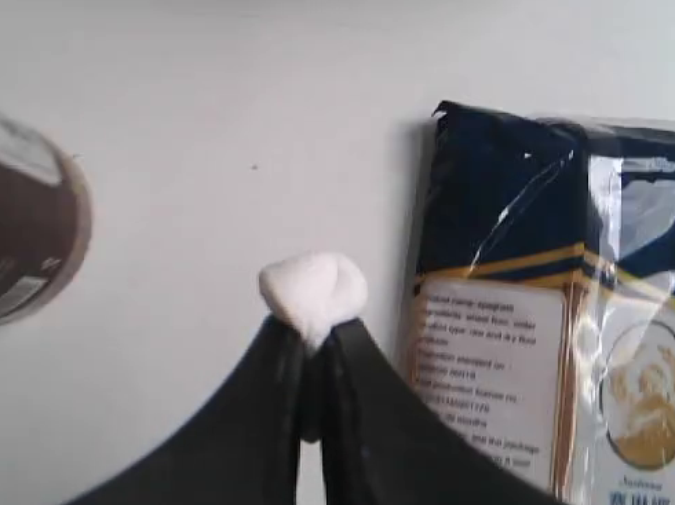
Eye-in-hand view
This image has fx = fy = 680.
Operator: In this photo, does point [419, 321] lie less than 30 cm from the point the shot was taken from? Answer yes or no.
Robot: yes
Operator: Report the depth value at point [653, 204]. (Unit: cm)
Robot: 22.1 cm
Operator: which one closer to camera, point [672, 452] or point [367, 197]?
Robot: point [672, 452]
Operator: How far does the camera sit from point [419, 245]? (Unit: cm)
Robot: 24.9 cm
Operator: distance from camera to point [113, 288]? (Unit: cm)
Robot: 24.8 cm
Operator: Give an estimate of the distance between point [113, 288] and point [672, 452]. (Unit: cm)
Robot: 19.0 cm
